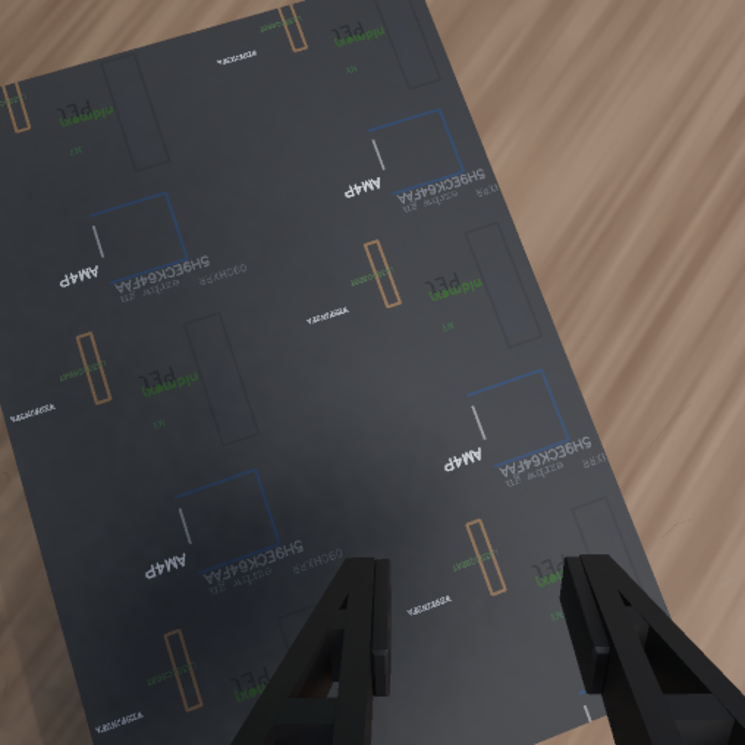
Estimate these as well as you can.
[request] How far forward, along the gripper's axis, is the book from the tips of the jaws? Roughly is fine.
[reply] 90 mm
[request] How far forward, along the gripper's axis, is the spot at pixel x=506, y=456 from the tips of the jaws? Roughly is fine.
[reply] 81 mm
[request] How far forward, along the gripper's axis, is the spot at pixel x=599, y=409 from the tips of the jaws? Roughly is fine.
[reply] 102 mm
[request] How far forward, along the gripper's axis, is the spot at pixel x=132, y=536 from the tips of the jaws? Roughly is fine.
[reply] 64 mm
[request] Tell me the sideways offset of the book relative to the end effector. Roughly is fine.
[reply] left 44 mm
